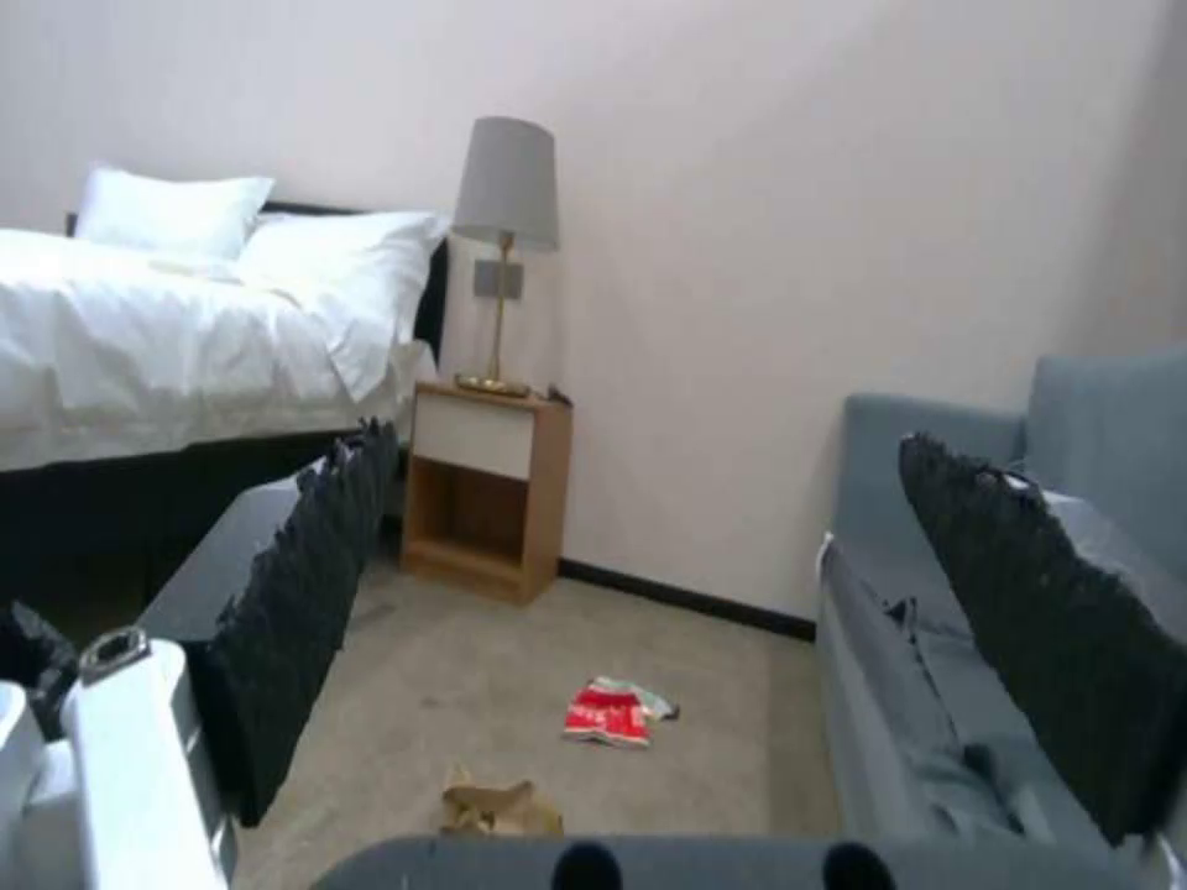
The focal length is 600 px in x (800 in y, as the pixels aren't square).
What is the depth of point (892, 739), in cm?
62.9
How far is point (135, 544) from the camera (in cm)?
109.0
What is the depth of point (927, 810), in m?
0.494
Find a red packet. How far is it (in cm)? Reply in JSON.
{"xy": [600, 715], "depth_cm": 121.2}
